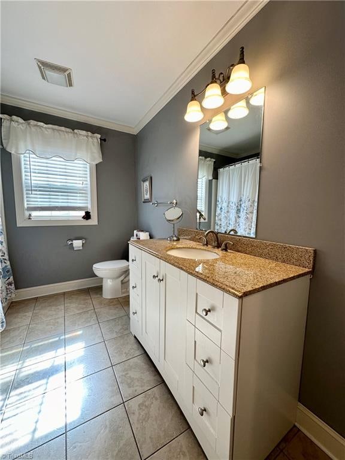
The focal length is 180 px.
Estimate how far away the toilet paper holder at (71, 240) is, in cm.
248.8
